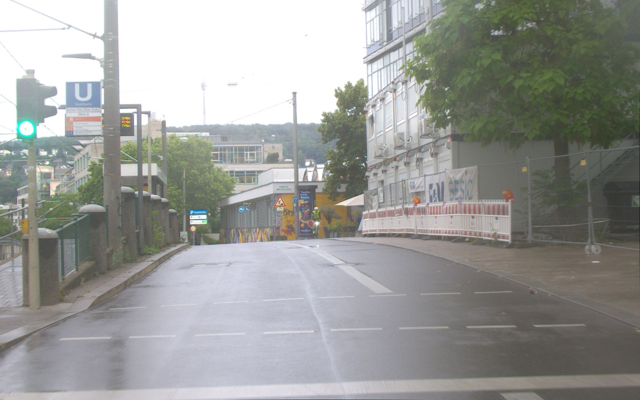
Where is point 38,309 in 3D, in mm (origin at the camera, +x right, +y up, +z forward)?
(-3758, -1524, 15385)

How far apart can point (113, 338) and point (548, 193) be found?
1778 centimetres

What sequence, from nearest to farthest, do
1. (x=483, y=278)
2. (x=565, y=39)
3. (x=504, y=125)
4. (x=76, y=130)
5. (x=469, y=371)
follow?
1. (x=469, y=371)
2. (x=483, y=278)
3. (x=76, y=130)
4. (x=504, y=125)
5. (x=565, y=39)

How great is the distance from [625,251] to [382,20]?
52660 millimetres

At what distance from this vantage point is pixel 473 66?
28294 mm

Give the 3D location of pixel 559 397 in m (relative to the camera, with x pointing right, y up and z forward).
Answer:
(1.70, -1.41, 8.02)

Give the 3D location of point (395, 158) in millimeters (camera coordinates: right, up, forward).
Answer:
(3054, 1472, 44687)

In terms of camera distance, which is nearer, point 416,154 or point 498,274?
point 498,274

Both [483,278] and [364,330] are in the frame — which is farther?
[483,278]

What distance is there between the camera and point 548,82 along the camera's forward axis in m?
25.1

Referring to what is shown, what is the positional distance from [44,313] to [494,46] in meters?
15.1

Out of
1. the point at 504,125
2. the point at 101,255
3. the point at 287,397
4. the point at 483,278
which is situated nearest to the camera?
the point at 287,397

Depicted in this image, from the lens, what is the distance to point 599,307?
42.3 feet

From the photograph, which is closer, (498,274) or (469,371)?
(469,371)

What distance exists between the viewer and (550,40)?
3010cm

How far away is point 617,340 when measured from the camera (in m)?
10.9

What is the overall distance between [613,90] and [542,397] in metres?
18.9

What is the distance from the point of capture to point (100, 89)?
76.9 feet

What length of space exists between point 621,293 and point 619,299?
0.95 meters

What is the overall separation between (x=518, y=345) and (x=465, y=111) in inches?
764

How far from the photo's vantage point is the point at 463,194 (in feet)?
105

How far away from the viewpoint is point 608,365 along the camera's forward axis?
9.48 meters

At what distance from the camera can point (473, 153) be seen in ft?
107
